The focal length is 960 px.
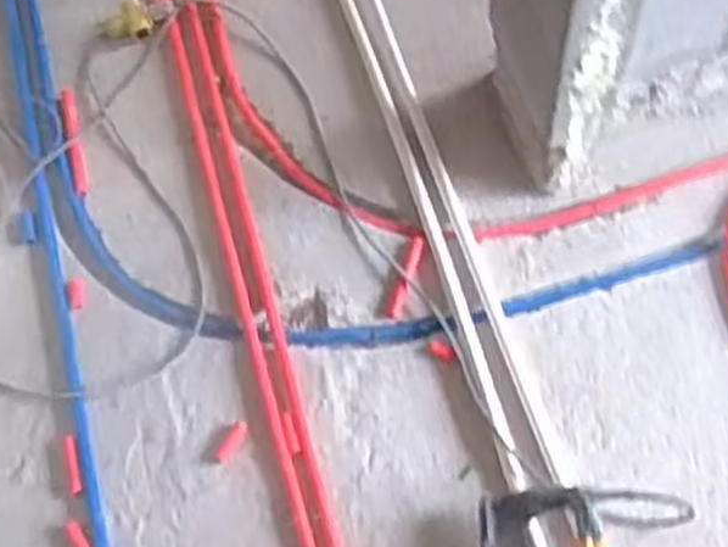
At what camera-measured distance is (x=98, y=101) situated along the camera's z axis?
73.66 inches

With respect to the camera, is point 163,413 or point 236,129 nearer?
point 163,413

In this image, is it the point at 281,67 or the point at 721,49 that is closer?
the point at 721,49

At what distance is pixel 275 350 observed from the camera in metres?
1.649

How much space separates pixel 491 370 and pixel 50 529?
733 mm

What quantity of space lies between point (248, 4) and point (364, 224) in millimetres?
576

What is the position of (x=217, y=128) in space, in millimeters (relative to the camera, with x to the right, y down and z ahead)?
(-276, -277, 1850)

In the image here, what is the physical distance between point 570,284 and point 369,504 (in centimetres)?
51.7

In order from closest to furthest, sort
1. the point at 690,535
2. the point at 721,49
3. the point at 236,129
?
the point at 690,535
the point at 721,49
the point at 236,129

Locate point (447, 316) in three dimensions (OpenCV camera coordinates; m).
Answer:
(0.147, 0.074, 1.664)

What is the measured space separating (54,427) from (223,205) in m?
0.475

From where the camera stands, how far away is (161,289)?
1722mm

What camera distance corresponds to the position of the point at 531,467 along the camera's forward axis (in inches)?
60.14

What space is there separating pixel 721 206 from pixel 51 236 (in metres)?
1.216

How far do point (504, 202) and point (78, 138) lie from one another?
80.9 cm

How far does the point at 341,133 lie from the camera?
6.113ft

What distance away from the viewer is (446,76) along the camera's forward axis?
6.069ft

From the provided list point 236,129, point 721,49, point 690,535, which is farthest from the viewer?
point 236,129

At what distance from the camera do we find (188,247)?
5.724 feet

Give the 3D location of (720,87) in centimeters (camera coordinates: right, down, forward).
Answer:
(68.0, -35.6, 176.2)

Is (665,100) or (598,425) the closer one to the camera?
(598,425)

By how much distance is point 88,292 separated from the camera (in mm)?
1728

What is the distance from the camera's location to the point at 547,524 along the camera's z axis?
58.39 inches
